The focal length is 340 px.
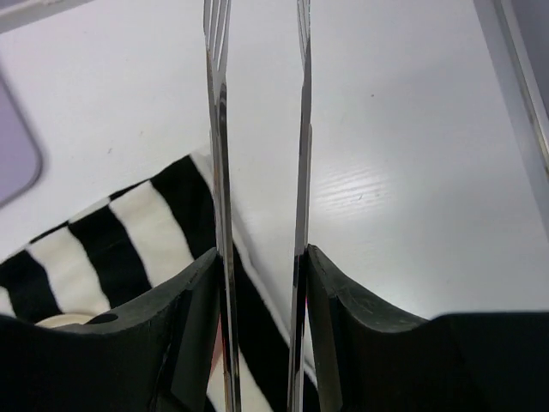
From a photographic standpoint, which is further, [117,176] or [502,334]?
[117,176]

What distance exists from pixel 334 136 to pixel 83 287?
1.122 feet

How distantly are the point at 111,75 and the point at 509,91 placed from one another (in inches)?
18.25

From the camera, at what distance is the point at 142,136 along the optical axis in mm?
406

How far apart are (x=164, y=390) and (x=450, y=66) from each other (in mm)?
421

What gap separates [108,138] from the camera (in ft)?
1.348

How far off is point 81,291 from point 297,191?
28.0cm

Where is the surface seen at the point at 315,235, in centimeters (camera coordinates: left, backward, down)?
(-4.4, -38.0, 3.0)

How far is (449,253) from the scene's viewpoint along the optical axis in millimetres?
365

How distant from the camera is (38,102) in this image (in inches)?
16.65

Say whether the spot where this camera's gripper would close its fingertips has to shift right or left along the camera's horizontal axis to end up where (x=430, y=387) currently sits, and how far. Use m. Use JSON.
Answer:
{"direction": "right", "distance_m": 0.020}

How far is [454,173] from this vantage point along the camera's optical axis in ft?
1.205

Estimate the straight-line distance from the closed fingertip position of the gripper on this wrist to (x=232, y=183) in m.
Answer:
0.251

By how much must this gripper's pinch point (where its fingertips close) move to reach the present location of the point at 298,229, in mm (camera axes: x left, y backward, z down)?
(-30, -230, 4)

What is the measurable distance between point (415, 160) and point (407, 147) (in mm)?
17

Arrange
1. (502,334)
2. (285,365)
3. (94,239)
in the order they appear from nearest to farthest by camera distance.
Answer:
(502,334) < (285,365) < (94,239)

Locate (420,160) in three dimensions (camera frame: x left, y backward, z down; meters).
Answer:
(-0.159, -0.371, -0.052)

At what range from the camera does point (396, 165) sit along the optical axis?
37.4cm

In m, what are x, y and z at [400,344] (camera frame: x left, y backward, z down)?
(-0.015, -0.040, 0.016)

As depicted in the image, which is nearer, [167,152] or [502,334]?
[502,334]

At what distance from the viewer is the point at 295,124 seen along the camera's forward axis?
1.270ft

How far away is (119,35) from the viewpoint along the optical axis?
415mm

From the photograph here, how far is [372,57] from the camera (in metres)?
0.381

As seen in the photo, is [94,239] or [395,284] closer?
[395,284]

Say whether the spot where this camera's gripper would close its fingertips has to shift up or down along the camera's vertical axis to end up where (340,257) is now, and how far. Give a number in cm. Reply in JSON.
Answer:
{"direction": "down", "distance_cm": 3.6}

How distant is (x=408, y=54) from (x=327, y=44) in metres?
0.092

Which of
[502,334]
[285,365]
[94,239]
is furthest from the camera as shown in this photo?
[94,239]
